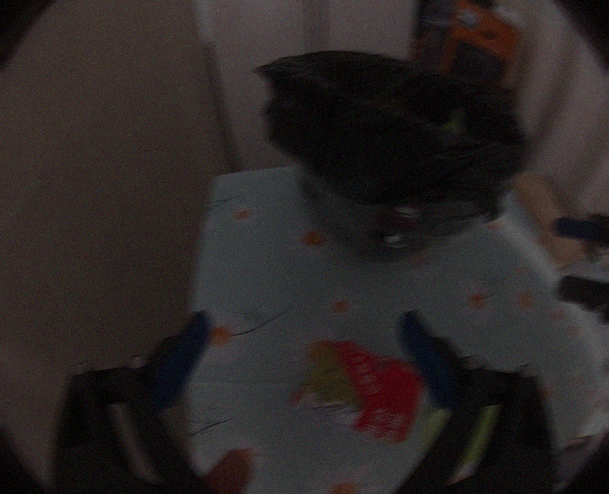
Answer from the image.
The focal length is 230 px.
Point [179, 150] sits 592 mm from the camera.
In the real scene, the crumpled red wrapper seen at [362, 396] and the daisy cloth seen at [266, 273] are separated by 163 mm, point to point.
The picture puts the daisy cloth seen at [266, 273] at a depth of 260 mm.
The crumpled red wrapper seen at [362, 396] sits 175 mm from the camera.
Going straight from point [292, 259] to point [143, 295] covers 364 mm.
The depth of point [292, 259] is 270 mm.
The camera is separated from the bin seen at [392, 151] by 118 mm.
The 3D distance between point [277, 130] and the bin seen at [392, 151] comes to 89 mm.
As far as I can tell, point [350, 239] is 214 mm from the camera.
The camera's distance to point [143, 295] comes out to 404 mm.
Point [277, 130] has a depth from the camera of 161 mm.
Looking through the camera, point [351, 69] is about 230 mm away.
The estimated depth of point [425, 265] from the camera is 259 mm.
